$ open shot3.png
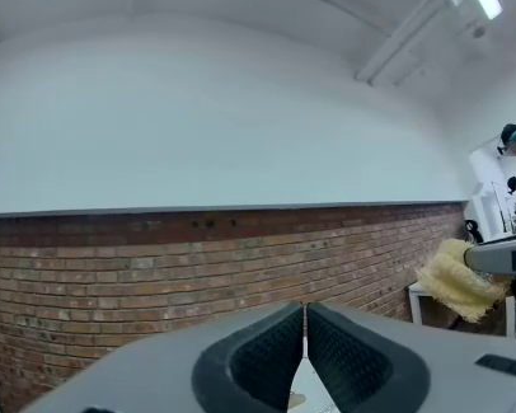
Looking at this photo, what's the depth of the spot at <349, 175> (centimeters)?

The spot at <349, 175> sits about 113.9 cm away.

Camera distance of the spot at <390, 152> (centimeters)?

The spot at <390, 152> sits about 136.3 cm away.

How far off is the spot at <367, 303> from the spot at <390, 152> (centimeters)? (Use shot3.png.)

Just about 125.5 cm.

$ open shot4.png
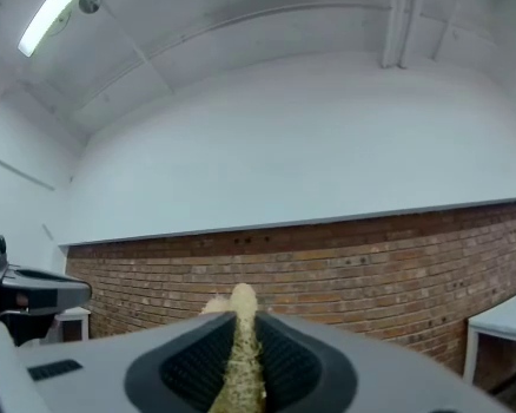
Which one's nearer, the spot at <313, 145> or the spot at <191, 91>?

The spot at <313, 145>, I think.

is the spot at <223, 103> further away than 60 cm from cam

Yes

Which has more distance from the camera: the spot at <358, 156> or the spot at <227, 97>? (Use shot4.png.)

Looks like the spot at <227, 97>.

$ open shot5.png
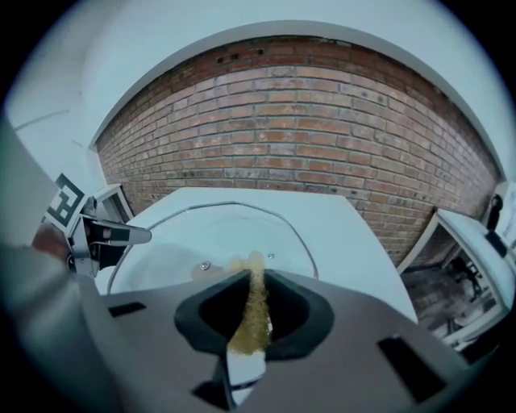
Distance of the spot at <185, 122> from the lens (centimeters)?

Close to 52.6 cm.

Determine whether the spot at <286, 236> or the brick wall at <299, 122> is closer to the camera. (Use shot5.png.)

Going with the spot at <286, 236>.

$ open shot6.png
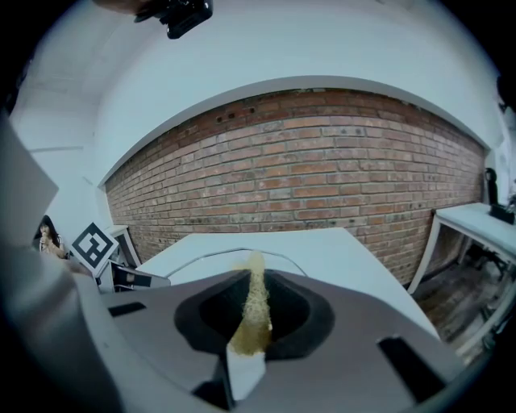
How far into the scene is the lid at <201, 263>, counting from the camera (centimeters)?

Close to 37.5 cm.

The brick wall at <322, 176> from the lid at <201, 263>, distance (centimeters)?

64.1 cm

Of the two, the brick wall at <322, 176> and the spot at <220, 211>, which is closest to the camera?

The brick wall at <322, 176> is the nearer one.

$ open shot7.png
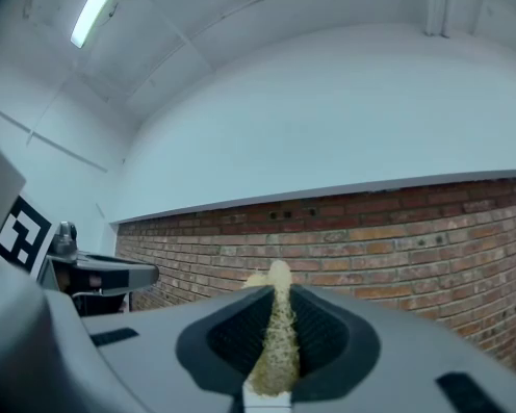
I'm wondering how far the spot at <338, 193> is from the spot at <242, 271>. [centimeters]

Best guess: 58.1 cm.

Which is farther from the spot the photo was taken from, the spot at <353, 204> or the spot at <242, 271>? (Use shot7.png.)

That would be the spot at <242, 271>.

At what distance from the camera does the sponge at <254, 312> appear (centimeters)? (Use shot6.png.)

The sponge at <254, 312> sits about 8.9 cm away.

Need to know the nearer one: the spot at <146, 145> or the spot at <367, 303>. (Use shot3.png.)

It's the spot at <146, 145>.

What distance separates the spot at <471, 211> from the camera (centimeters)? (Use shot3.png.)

Somewhere near 167.2 cm.

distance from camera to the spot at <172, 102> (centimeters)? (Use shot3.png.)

Close to 97.9 cm.

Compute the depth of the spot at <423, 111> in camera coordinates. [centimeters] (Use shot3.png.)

Around 193.2 cm.

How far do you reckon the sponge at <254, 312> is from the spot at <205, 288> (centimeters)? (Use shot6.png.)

Roughly 5.7 cm in a straight line.

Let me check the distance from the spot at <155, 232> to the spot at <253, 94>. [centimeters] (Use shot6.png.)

About 127.9 cm, straight-line.

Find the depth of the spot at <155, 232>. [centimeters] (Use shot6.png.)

Roughly 90.7 cm from the viewpoint.

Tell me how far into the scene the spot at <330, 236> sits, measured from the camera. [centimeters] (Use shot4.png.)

97.2 cm from the camera.

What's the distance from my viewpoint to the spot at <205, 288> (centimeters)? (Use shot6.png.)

Somewhere near 6.4 cm.

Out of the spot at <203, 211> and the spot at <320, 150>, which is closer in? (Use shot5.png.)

The spot at <203, 211>, it seems.

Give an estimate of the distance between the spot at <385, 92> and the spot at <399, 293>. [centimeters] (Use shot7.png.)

I get 90.7 cm.

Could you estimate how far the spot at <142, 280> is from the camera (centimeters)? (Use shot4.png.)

Its depth is about 111.0 cm.

